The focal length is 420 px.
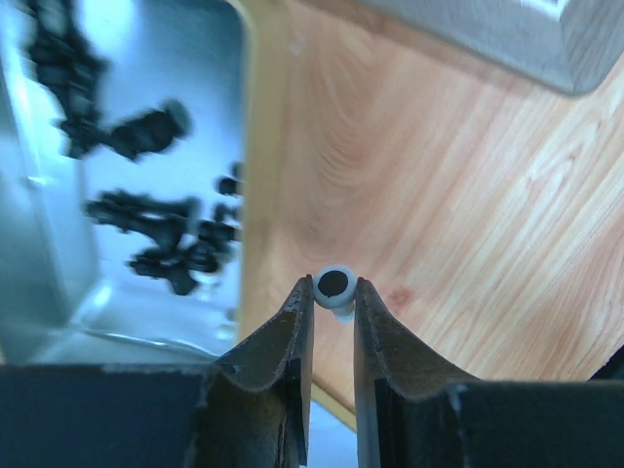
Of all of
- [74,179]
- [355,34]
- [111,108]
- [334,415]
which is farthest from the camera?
[334,415]

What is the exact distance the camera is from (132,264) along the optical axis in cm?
21.7

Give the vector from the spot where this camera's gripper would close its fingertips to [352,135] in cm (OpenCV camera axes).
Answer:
(0.8, -6.0, 2.6)

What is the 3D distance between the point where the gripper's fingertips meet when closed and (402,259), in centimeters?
6.2

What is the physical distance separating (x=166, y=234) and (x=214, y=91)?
0.226 feet

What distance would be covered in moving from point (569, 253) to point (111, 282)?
232 mm

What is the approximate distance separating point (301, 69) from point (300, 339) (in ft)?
0.373

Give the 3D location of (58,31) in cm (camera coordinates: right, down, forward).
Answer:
(-9.8, -7.8, 16.9)

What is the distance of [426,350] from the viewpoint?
8.5 cm

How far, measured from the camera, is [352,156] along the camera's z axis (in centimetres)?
17.9

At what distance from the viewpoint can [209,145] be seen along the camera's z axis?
0.188 meters

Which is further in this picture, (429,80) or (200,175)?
(200,175)

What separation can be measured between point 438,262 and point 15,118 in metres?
0.202

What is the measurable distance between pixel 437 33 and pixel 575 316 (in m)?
0.154

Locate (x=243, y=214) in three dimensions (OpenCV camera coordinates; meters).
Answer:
(-0.031, -0.009, 0.193)

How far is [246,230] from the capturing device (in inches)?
7.65

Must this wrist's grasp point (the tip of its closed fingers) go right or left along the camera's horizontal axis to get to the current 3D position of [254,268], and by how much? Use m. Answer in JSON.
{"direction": "left", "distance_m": 0.036}

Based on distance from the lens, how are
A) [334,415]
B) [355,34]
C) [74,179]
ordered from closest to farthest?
[355,34], [74,179], [334,415]

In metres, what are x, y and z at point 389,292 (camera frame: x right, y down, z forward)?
(0.039, 0.029, 0.210)

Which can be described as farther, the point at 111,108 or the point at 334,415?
the point at 334,415

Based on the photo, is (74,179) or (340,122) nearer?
(340,122)

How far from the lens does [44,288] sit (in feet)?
0.762

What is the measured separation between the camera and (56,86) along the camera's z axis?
172mm

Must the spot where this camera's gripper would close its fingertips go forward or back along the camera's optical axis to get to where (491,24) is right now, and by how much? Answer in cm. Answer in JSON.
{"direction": "back", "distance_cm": 2.4}

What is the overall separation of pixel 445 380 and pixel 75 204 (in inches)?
8.03

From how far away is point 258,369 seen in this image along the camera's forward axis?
74mm

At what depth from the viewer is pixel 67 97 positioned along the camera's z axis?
0.177 metres
